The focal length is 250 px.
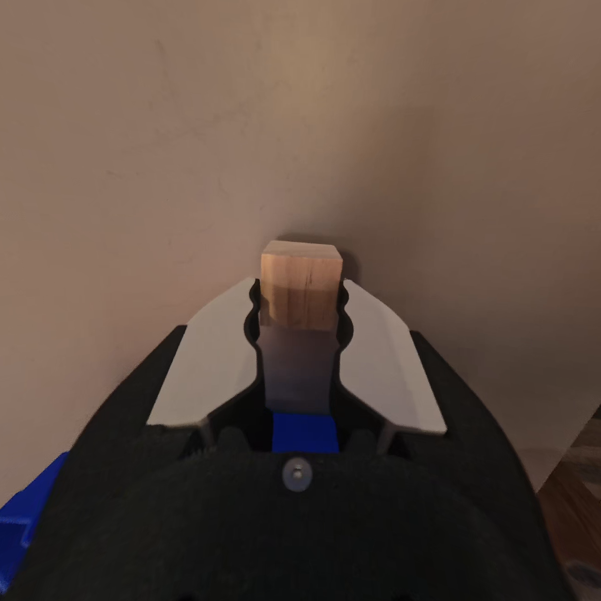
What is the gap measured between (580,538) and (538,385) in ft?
1.30

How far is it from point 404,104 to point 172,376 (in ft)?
0.55

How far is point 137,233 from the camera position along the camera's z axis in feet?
0.55

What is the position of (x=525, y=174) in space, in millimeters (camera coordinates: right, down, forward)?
(129, -72, 144)

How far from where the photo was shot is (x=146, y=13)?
4.82 inches

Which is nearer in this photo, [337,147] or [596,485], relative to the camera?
[337,147]

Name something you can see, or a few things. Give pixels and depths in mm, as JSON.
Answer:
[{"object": "pale wooden cube", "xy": [301, 288], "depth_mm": 124}]

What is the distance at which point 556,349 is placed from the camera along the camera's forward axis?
0.622 feet

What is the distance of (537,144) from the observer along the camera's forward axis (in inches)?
5.45

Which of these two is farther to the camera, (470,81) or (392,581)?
(470,81)

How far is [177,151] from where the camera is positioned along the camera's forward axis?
0.480 feet

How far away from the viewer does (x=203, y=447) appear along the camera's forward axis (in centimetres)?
6.4

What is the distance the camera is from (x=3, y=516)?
13.7 centimetres

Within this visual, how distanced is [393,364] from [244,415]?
0.05 m

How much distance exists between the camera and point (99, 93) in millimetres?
136

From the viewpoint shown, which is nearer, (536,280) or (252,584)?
(252,584)

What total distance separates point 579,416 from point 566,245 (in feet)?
0.52

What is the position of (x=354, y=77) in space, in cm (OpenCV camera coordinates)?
(2.8, -11.5, 13.0)
